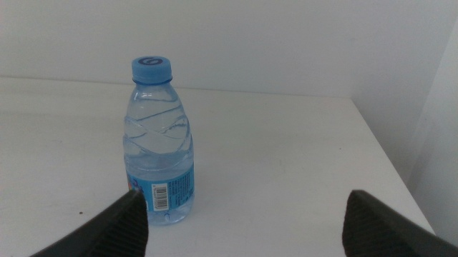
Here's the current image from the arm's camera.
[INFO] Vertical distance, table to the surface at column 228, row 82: 0.016 meters
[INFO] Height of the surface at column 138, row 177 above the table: 0.066 meters
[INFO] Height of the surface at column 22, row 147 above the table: 0.000 meters
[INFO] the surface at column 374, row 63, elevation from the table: 0.079 meters
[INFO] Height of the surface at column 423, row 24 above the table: 0.156 meters
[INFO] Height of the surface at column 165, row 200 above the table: 0.043 meters
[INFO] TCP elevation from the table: 0.174 meters
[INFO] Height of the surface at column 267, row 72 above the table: 0.045 meters
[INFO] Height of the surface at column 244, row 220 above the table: 0.000 meters
